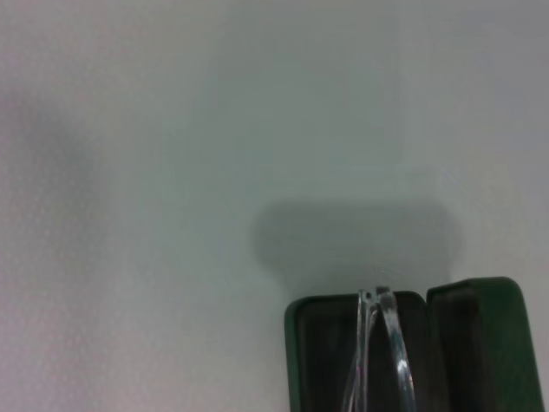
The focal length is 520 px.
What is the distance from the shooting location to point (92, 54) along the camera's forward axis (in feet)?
0.849

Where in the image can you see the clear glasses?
[396, 339]

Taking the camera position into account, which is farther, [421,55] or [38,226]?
[421,55]

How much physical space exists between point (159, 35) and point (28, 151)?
3.44 inches

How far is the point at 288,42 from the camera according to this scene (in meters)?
0.292

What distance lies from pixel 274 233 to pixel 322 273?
1.24 inches

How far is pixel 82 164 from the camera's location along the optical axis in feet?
0.803

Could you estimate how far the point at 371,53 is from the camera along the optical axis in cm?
30.7

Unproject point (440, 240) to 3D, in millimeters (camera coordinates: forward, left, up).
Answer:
(288, -91, -19)

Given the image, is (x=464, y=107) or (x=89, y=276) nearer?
(x=89, y=276)

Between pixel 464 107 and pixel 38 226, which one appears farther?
pixel 464 107

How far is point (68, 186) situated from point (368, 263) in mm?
151

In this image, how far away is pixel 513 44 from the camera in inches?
13.37

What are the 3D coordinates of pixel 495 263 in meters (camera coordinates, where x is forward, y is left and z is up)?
(0.294, -0.123, -0.032)

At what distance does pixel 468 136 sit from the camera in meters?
0.311

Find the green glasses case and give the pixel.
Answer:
(490, 344)

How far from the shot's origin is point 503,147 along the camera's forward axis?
0.317 metres

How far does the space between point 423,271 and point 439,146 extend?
2.94 inches

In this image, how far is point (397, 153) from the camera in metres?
0.295
